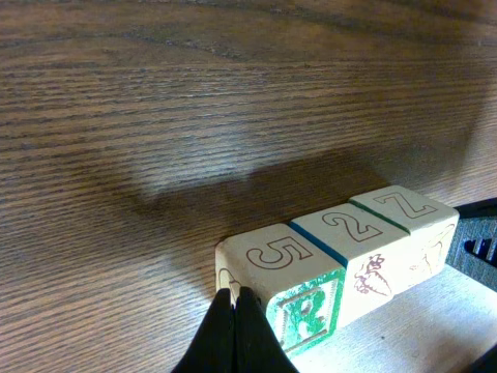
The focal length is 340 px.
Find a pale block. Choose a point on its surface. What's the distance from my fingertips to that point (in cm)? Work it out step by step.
Where the fingertips would meet: at (234, 306), depth ≈ 9.5 cm
Pale block: at (270, 260), depth ≈ 10.2 cm
Forward = object depth - fingertip depth = 10.2 - 9.5 = 0.7 cm
Right of the fingertips ≈ 1.1 cm
Down from the fingertips ≈ -1.2 cm
Straight-line distance = sqrt(forward^2 + right^2 + down^2) = sqrt(0.7^2 + 1.1^2 + (-1.2)^2) = 1.8 cm
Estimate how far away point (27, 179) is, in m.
0.078
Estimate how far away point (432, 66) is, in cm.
13.7
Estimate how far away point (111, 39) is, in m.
0.076
